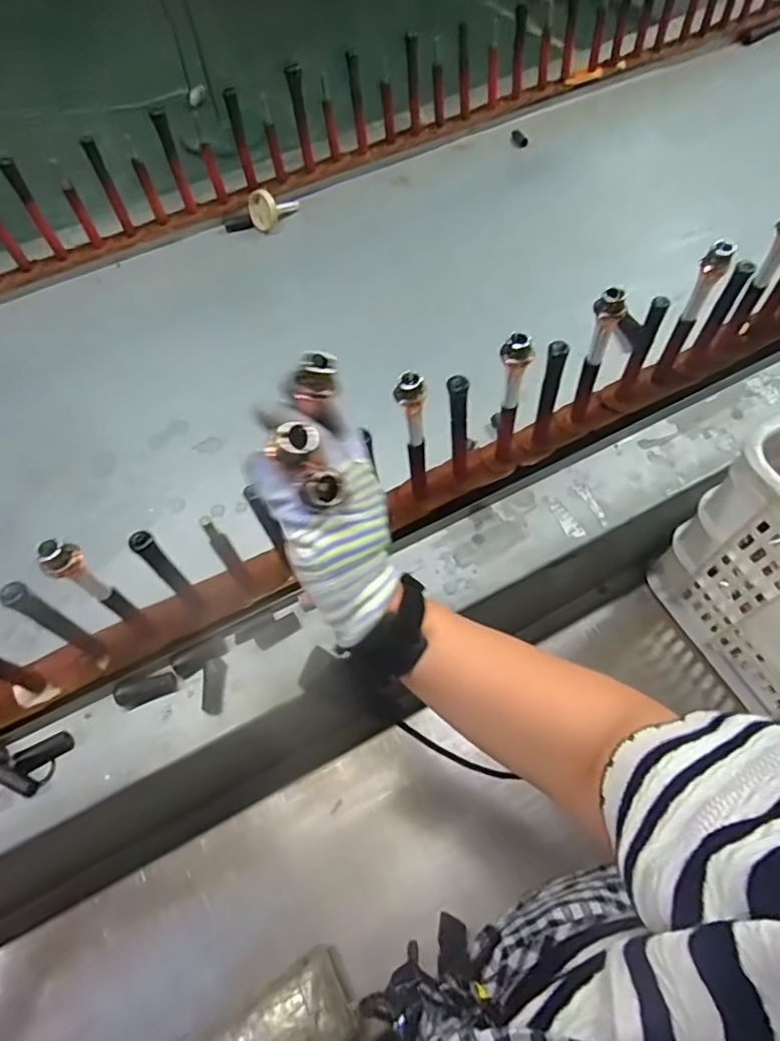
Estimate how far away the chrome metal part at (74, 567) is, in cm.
43.7
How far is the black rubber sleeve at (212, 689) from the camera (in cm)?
53.8
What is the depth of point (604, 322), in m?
0.524
